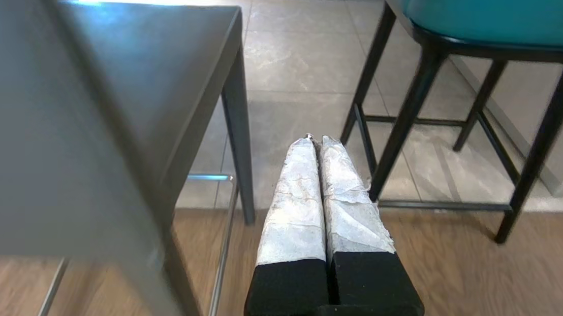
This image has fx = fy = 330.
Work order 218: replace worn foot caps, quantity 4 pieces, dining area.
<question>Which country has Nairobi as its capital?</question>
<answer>Kenya</answer>
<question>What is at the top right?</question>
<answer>It is a stool with a teal seat and black legs.</answer>
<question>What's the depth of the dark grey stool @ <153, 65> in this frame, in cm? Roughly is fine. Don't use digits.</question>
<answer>Thirty-seven centimetres.</answer>
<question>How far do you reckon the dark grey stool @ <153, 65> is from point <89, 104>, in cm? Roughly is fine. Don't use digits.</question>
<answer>Twenty-four centimetres.</answer>
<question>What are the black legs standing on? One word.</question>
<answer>Floor</answer>
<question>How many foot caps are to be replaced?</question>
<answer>The work order lists 4 pieces.</answer>
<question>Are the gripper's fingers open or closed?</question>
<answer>The gripper's fingers are closed together.</answer>
